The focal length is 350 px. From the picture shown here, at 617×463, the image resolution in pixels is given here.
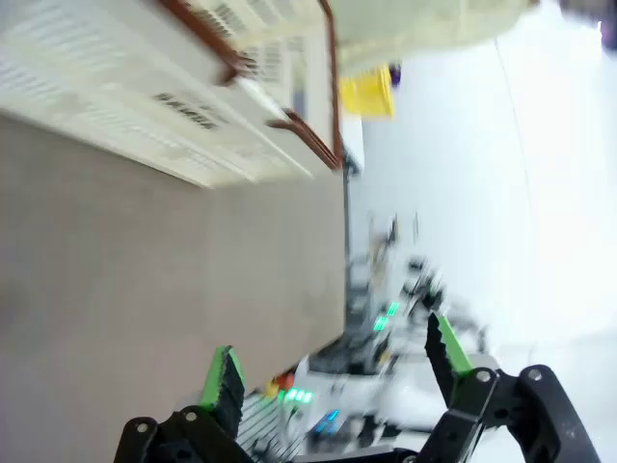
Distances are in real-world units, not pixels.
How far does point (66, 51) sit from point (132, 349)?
30.6 cm

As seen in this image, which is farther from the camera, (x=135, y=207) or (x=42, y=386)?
(x=135, y=207)

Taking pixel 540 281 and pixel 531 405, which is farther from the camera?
pixel 540 281

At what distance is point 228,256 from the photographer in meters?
0.539

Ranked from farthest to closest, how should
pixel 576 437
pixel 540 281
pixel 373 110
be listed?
1. pixel 540 281
2. pixel 373 110
3. pixel 576 437

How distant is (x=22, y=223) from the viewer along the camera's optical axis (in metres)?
0.227

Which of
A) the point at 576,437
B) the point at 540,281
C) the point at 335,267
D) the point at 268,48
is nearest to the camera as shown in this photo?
the point at 576,437

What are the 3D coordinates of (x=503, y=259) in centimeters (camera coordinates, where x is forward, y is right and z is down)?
(376.9, 235.0, 26.9)

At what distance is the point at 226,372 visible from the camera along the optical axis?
0.119m

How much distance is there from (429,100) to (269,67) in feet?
14.320

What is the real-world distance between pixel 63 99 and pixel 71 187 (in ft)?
0.332

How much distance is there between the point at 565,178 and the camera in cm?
339.7

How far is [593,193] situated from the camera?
10.562ft

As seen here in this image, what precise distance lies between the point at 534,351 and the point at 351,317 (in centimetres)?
268.9

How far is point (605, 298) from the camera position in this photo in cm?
310.7

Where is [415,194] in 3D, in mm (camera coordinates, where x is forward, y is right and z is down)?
(4293, 1363, -552)

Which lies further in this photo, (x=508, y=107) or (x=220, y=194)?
(x=508, y=107)

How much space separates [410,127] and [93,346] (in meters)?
4.592

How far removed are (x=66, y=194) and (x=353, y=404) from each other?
3.111ft

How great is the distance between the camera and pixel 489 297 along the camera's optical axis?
3826 mm

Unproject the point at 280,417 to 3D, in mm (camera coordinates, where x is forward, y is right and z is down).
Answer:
(948, -87, 536)

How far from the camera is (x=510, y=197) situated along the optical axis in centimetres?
374.1

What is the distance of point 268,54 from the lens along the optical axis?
46.7 centimetres
